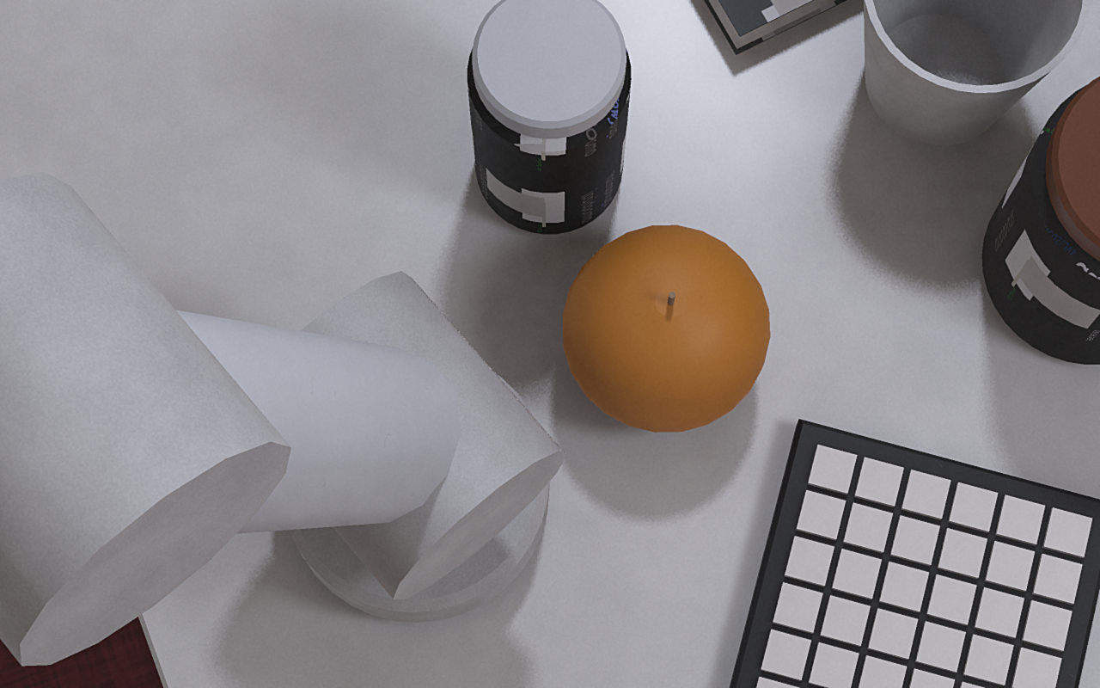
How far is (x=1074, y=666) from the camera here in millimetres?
906

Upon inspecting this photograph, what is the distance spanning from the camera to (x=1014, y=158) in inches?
38.39

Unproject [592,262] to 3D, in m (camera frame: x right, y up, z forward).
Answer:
(0.016, 0.031, 0.905)

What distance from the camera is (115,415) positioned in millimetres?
520

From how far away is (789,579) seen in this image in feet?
3.002

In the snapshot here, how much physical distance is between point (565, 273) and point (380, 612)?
0.161 metres

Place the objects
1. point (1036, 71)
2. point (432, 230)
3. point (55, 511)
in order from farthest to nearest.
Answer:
point (432, 230) > point (1036, 71) > point (55, 511)

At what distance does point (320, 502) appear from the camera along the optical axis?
0.686 meters

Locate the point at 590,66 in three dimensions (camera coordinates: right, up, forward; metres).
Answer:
(0.015, 0.101, 0.851)

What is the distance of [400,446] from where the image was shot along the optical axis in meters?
0.734

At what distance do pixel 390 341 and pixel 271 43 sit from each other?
9.01 inches

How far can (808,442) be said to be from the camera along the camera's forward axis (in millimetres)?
929

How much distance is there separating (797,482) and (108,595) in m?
0.428

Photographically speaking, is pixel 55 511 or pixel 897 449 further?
pixel 897 449

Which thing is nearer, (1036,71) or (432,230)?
(1036,71)

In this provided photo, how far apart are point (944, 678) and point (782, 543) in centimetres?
8.1

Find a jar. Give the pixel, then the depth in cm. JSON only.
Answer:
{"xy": [549, 111], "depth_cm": 84.6}

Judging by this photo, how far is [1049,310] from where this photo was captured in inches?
35.57
